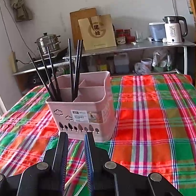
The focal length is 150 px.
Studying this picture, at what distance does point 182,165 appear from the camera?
0.23 meters

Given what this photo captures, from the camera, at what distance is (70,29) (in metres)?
1.58

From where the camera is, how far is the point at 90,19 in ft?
4.07

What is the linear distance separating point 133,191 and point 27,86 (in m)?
1.78

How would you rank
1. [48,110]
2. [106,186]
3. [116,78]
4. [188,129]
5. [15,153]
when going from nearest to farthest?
[106,186] < [188,129] < [15,153] < [48,110] < [116,78]

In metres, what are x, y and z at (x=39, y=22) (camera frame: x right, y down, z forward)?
(-0.689, -0.946, 1.565)

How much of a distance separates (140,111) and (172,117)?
98mm

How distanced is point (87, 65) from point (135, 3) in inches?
34.81

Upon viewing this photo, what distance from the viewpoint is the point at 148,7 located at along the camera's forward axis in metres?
1.31

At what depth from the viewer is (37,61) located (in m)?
1.35

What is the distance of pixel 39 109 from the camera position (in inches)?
21.11

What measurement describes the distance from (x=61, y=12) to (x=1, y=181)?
5.932 feet

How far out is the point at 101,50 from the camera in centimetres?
126.8

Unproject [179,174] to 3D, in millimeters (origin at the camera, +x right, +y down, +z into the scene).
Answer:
(158, 138, 218)

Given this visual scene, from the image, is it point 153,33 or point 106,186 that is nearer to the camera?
point 106,186

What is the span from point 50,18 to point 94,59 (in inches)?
29.35

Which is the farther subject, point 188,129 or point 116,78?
point 116,78

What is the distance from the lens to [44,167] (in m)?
0.07

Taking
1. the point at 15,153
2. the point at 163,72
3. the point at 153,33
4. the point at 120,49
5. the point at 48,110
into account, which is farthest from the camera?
the point at 163,72

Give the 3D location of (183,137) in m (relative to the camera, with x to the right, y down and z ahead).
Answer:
(0.201, 0.088, 0.291)

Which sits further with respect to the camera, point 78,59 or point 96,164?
point 78,59

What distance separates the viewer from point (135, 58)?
157.5 centimetres

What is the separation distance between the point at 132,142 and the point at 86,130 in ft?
0.37
